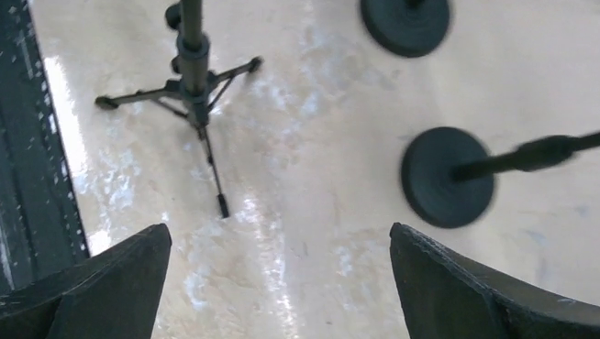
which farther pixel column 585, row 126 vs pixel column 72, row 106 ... pixel column 585, row 126
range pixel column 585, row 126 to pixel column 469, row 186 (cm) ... 20
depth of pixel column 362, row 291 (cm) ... 40
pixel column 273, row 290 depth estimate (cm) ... 38
